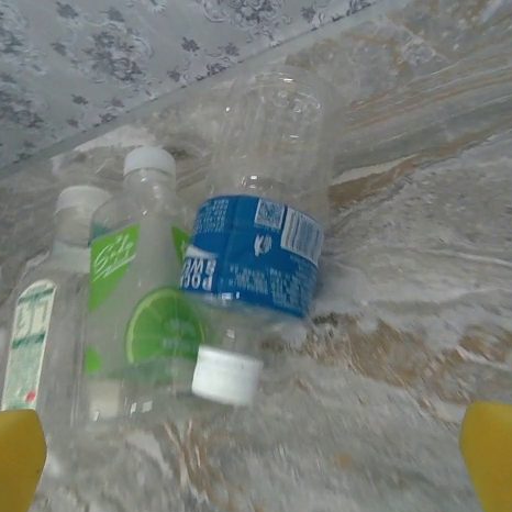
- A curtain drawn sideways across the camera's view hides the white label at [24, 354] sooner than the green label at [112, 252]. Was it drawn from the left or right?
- left
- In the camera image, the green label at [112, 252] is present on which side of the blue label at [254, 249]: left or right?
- left
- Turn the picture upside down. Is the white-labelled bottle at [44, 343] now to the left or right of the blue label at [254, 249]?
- right
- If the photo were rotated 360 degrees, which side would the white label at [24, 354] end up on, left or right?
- left
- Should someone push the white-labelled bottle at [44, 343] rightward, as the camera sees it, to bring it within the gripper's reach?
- yes
